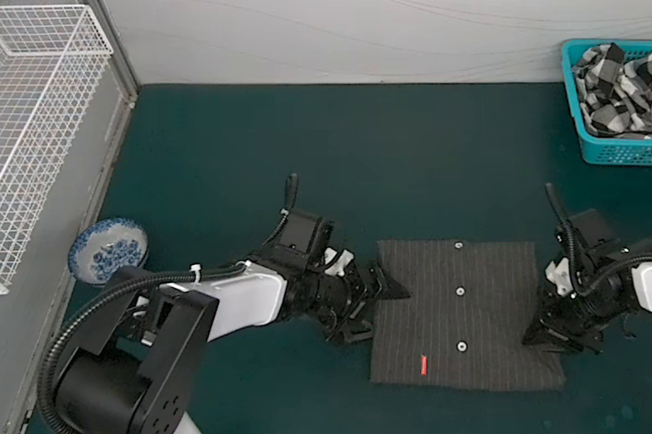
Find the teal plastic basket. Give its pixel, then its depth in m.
(596, 151), 1.070 m
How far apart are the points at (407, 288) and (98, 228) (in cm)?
50.3
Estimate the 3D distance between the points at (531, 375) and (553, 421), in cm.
6.6
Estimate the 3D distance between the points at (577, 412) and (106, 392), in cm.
63.0
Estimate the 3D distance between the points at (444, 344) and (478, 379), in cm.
6.5
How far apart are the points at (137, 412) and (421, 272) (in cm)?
54.2
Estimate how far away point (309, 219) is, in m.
0.789
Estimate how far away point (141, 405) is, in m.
0.452
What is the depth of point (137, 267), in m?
0.515
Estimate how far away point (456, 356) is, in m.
0.850
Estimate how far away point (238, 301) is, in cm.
57.5
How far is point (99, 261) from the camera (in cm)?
96.9
